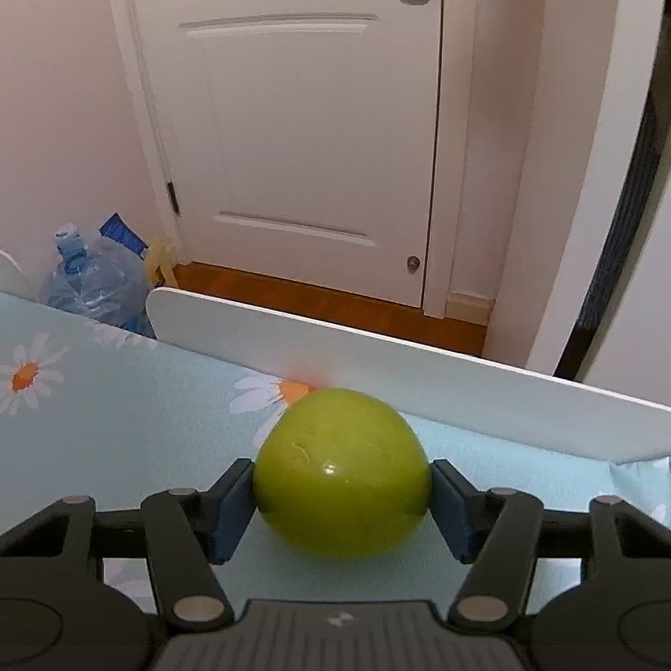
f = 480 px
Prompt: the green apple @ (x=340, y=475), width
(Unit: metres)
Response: 0.048

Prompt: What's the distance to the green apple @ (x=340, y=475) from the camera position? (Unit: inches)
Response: 4.6

